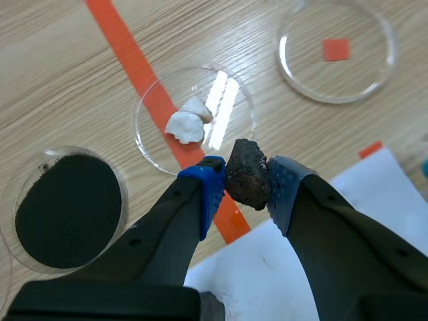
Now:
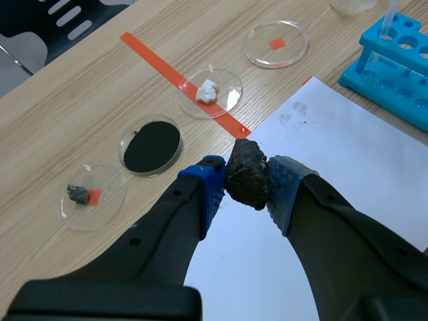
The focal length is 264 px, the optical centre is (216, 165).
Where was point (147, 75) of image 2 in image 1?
[88, 43]
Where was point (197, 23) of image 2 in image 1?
out of view
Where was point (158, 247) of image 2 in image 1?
on the gripper
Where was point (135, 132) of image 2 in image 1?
[45, 167]
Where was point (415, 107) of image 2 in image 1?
out of view
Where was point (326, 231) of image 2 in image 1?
on the gripper
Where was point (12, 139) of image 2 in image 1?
out of view
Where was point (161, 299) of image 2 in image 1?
on the gripper
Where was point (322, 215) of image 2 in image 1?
on the gripper
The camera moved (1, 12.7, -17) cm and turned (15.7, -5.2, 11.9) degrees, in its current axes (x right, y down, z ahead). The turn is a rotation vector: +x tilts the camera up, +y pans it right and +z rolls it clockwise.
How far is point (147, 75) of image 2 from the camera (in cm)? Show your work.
Match in image 1: (88, 43)
Lens distortion: small
Without the rotation = (88, 43) rotated by (-15.7, 5.2, -11.9) degrees = (111, 148)
Disparity in y = 148 - 75 = 73 px
Pixels from centre = 148 - 165 = -17 px
Depth = (focal length × move down - pixels from centre × move ahead) / disparity = (264 × 12.7 - (-17) × (-17)) / 73 = (3352.8 - 289) / 73 = 3063.8 / 73 = 42.0 cm
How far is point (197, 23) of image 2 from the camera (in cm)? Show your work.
Match in image 1: out of view, so can't triangulate
Depth ≈ 44.6 cm
